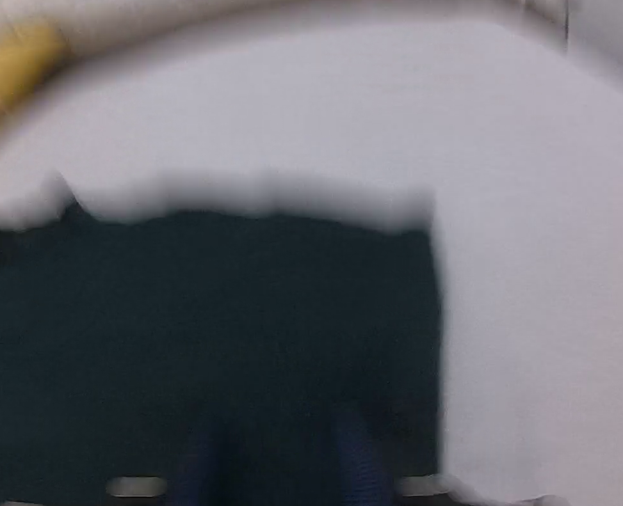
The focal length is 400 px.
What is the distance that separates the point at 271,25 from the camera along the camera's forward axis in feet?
1.328

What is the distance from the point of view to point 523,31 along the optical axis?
0.337 m

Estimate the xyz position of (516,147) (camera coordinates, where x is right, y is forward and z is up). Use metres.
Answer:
(0.115, 0.195, 0.062)

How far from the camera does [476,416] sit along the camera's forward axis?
112 millimetres

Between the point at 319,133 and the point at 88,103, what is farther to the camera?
the point at 88,103

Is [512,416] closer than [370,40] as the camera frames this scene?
Yes

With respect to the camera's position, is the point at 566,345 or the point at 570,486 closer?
the point at 570,486

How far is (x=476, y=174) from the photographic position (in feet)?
0.601

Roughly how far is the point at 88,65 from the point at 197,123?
0.389 m

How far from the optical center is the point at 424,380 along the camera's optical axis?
13.8cm

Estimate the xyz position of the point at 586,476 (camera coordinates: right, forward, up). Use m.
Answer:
(0.093, 0.089, -0.067)

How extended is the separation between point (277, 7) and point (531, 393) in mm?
507

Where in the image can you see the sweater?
(175, 323)

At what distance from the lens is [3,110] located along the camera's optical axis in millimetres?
443

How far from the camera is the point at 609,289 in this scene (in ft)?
0.419

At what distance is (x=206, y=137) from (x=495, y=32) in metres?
0.317

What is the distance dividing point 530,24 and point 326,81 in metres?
0.301

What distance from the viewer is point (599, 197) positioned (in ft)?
0.533
